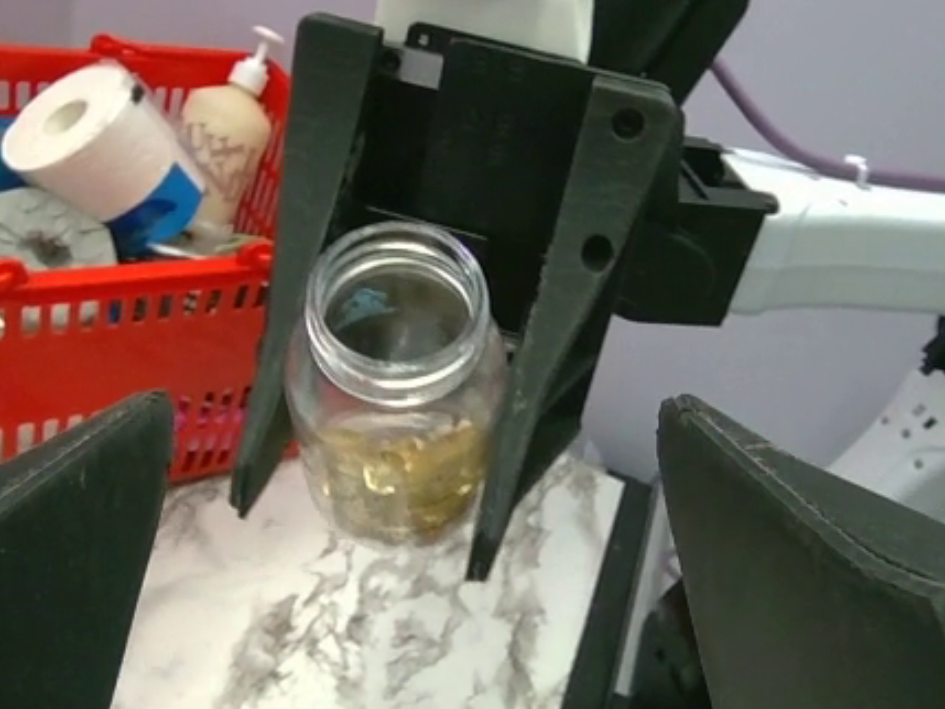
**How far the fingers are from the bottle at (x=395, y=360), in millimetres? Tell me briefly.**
The bottle at (x=395, y=360) is located 31 mm from the end effector's fingertips.

